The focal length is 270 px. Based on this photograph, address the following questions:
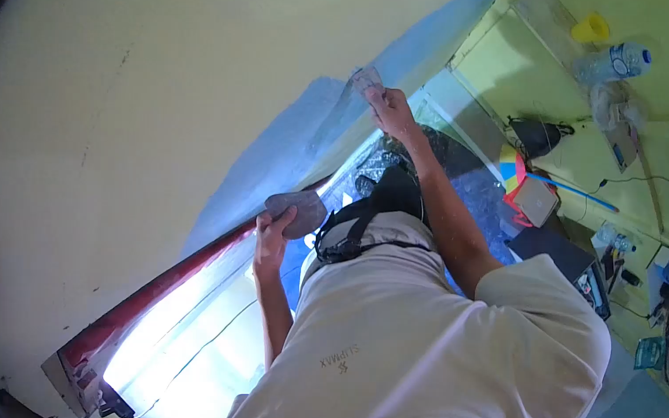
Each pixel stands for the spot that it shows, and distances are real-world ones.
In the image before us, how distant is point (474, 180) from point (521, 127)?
0.611 meters

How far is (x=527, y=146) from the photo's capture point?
1373mm

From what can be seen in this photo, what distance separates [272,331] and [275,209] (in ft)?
0.748

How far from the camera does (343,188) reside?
6.692 feet

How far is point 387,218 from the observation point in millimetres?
496

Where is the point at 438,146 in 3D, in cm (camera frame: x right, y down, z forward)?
(76.7, -46.7, 187.7)

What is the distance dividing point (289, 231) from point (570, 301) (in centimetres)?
46.8

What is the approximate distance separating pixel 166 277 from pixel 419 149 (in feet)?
1.757

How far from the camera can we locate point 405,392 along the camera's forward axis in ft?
0.537

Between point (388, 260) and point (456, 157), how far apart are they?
1745mm

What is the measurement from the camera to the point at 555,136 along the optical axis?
3.222 ft

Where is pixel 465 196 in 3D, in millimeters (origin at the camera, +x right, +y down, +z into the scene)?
(1004, -97, 1914)

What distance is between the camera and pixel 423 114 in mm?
1836

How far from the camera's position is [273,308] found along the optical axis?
0.458 m

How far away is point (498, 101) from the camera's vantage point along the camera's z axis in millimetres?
1425

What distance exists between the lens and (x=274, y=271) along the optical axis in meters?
0.479

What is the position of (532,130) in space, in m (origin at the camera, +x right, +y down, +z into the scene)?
(1.110, -0.452, 1.182)
